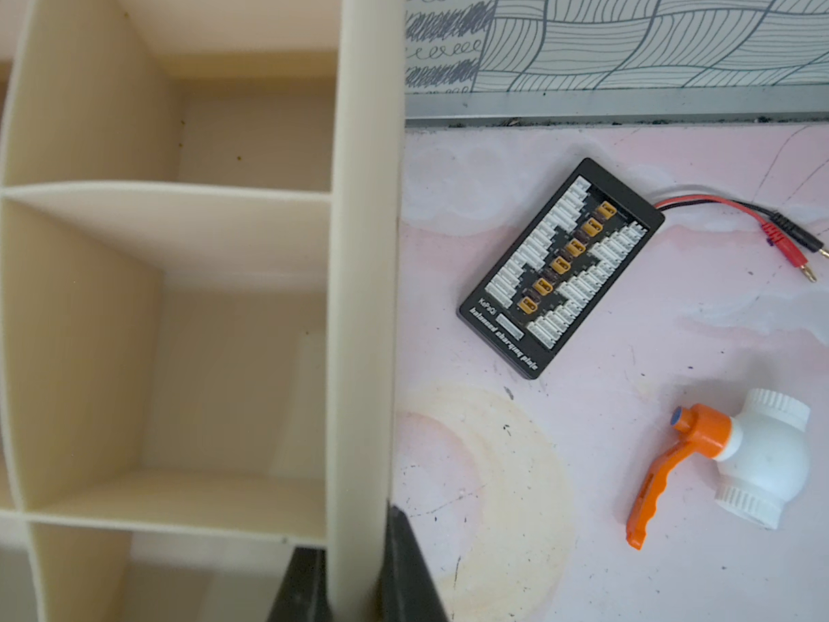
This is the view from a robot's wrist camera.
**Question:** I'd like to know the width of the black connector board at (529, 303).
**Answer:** Around 0.067 metres across.

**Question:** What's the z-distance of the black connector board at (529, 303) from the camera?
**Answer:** 0.319 metres from the camera.

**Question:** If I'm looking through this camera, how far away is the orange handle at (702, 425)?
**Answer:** Depth: 0.288 metres.

